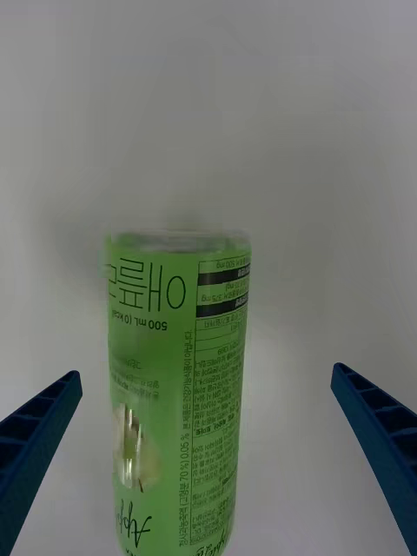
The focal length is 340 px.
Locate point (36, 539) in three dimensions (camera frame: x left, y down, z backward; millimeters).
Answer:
(114, 176, -229)

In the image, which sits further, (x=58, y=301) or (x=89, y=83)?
(x=58, y=301)

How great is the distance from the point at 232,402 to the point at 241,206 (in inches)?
3.82

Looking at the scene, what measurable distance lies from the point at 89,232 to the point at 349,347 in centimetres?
15.7

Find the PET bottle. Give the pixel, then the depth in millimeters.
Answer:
[174, 391], 133 millimeters

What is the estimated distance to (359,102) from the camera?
166 mm

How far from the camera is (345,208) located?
0.176 metres

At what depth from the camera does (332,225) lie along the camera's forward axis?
0.178 metres

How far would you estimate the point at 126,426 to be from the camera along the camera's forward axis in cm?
14.3

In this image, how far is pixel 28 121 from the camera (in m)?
0.176

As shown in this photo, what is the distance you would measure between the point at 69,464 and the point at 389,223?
0.782 ft

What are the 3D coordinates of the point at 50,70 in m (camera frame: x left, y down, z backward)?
(0.078, -0.106, -0.170)

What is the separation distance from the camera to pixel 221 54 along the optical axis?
16.5 centimetres

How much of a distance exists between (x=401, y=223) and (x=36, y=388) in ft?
0.749

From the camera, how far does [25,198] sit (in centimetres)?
18.4

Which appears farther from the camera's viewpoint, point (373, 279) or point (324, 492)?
point (324, 492)

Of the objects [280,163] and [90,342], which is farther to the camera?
[90,342]

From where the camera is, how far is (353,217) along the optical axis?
0.177 m
